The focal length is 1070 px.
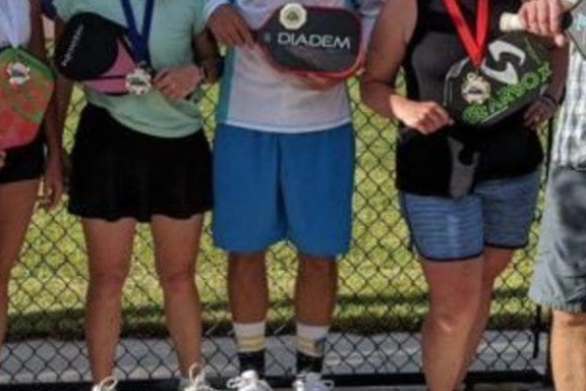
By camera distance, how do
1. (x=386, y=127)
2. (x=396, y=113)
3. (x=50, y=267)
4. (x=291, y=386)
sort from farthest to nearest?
(x=386, y=127) > (x=50, y=267) > (x=291, y=386) > (x=396, y=113)

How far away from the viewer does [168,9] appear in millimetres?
3302

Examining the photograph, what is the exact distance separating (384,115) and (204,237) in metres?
3.08

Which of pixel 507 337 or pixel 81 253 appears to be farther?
pixel 81 253

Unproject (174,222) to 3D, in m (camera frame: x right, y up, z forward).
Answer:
(-0.38, -0.09, 3.43)

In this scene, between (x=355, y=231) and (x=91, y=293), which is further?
(x=355, y=231)

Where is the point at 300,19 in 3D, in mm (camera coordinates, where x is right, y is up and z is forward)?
(23, 535, 3229)

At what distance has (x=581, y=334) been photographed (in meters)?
3.25

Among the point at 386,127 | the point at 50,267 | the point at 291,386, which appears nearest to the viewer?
the point at 291,386

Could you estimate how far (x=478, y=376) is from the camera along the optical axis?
4165 millimetres

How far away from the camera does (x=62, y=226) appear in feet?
20.9

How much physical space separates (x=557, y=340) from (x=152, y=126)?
1400 millimetres

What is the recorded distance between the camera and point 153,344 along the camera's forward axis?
454cm

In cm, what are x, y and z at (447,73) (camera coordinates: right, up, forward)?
(47, 37, 323)

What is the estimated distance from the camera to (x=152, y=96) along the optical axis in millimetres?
3295

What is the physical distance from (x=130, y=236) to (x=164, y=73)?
57 centimetres

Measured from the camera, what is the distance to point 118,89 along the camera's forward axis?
10.6 ft

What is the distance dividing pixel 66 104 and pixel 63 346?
4.73 feet

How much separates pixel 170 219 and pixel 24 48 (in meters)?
0.72

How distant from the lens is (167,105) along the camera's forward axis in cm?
333

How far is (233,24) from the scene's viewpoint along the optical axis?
3233mm

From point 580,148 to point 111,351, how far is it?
1.67 m

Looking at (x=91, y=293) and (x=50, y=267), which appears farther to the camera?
(x=50, y=267)
